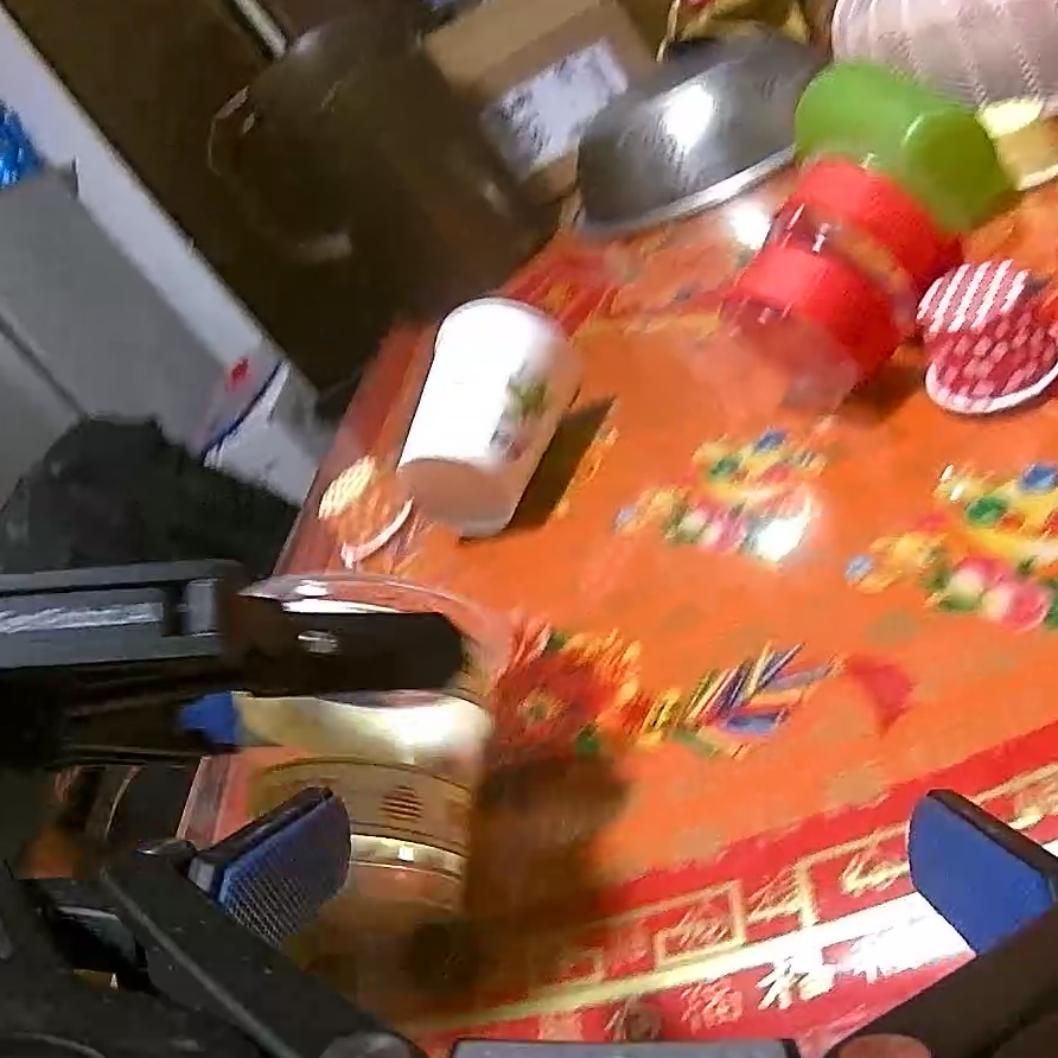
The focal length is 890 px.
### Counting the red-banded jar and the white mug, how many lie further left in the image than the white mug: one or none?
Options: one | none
none

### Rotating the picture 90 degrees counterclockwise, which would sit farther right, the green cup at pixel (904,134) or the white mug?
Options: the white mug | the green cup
the white mug

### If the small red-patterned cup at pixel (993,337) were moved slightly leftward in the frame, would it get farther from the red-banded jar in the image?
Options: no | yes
no

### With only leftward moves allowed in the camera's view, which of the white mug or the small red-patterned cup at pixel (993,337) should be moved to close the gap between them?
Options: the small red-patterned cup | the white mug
the small red-patterned cup

